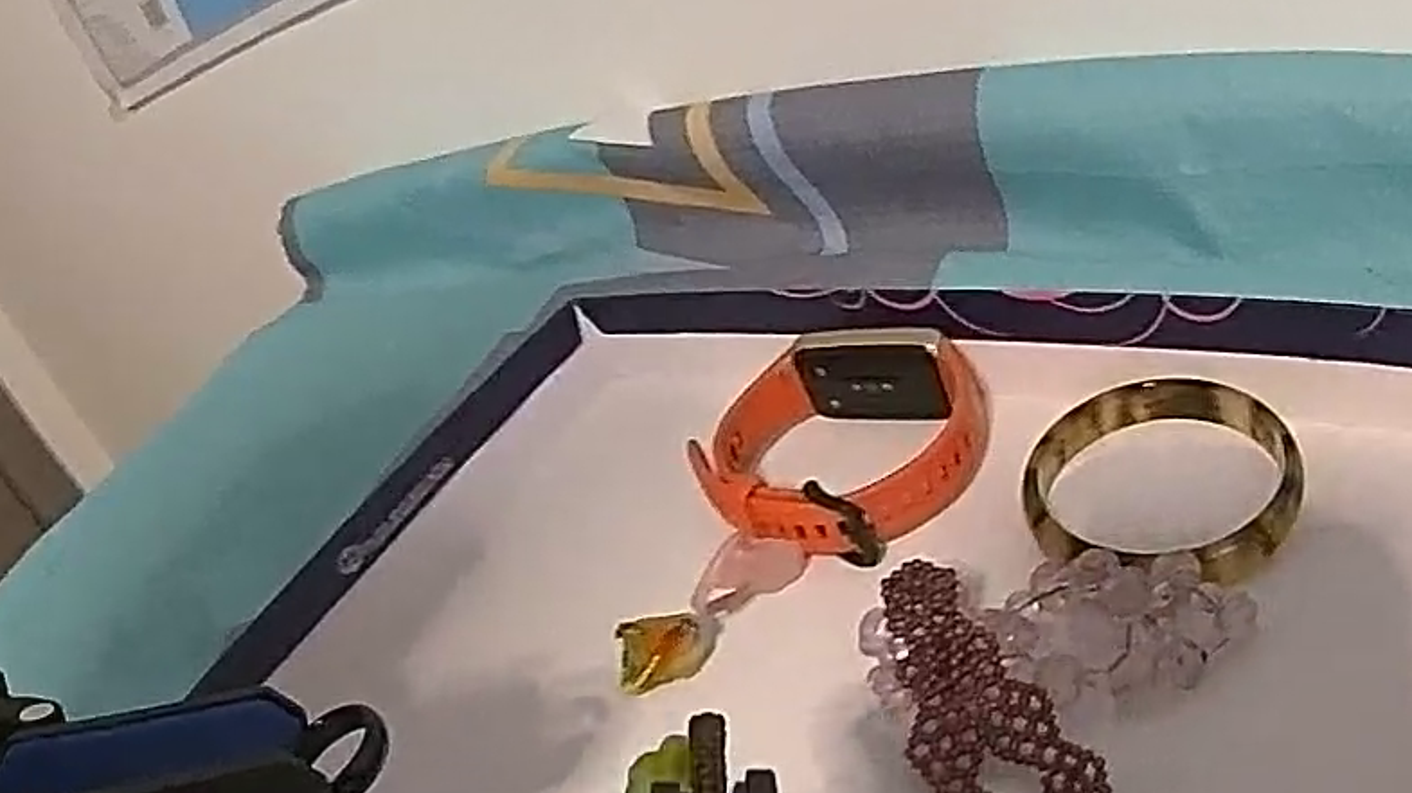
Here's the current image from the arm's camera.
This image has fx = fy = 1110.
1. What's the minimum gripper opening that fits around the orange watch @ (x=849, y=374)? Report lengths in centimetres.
6.7 cm
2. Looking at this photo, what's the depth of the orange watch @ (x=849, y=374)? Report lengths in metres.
0.275 m
